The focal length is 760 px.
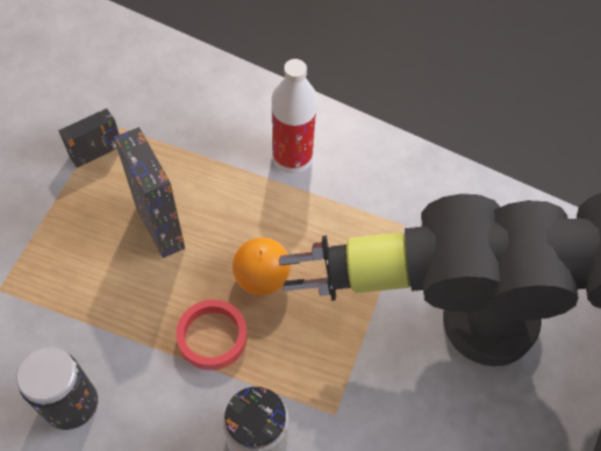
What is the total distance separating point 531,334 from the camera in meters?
1.051

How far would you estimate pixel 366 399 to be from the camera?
1.034 meters

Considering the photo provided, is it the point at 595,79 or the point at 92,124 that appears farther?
the point at 595,79

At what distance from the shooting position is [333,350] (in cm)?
106.7

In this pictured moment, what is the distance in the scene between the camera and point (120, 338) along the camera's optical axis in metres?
1.068

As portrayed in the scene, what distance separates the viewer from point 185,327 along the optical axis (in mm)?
1060

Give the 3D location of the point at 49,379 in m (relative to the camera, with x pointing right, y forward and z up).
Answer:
(-0.297, 0.904, -0.183)

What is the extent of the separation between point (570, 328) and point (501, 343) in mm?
128

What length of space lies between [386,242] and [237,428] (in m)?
0.290

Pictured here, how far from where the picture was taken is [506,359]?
1.035 metres

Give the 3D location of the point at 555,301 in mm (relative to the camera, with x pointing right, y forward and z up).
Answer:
(304, 887, -91)

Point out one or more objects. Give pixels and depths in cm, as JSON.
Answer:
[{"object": "jar", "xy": [256, 426], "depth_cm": 90.6}, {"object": "bottle", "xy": [293, 120], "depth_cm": 109.4}, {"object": "box", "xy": [90, 137], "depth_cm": 116.7}]

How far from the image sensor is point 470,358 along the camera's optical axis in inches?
41.64

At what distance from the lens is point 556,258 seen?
2.854 ft

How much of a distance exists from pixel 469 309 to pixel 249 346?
0.315m

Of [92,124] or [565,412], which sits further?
[92,124]

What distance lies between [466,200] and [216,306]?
0.383m
